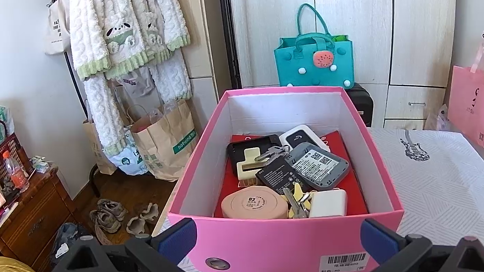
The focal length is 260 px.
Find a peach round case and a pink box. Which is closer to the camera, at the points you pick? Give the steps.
Peach round case: pixel (250, 204), depth ≈ 30.5 cm
Pink box: pixel (286, 247), depth ≈ 21.7 cm
Compare the depths: 21.7 < 30.5
Closer: pink box
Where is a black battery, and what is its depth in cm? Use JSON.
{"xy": [277, 175], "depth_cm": 35.5}
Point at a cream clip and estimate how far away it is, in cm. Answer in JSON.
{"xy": [250, 163], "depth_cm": 38.1}
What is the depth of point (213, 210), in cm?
33.2
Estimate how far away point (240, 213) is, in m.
0.294
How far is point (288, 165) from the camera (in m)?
0.369
